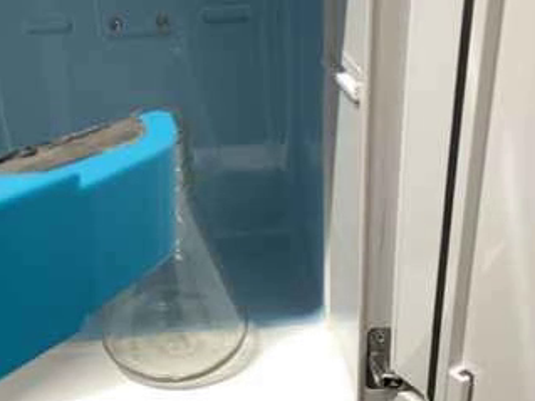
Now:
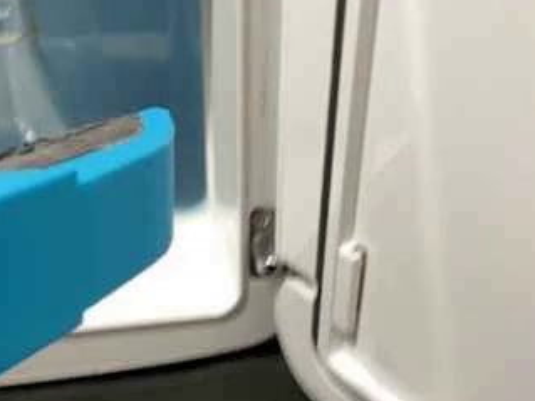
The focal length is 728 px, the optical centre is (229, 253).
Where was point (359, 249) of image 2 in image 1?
[468, 373]
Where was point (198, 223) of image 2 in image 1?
[315, 331]
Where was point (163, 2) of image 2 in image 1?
[283, 132]
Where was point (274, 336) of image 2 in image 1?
out of view
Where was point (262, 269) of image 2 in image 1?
[379, 380]
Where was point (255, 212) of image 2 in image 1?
[373, 329]
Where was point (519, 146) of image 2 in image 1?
out of view
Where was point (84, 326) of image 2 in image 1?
out of view
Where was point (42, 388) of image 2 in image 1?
out of view
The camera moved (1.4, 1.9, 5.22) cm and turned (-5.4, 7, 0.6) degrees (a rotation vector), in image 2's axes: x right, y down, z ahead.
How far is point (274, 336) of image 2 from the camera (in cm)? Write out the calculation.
Same point in image 1: out of view, so can't triangulate
Depth ≈ 33.9 cm
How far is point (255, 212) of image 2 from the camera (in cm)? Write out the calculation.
Same point in image 1: (373, 329)
Lens distortion: small
Without the rotation = (373, 329) rotated by (5.4, -7, -0.6) degrees = (282, 258)
Shift in y = 258 - 212 = 46 px
Pixels from centre = 258 - 253 = 5 px
Depth = (focal length × move down - pixels from centre × move ahead) / shift = (728 × 1.9 - 5 × 5.22) / 46 = (1383.2 - 26.1) / 46 = 1357.1 / 46 = 29.5 cm
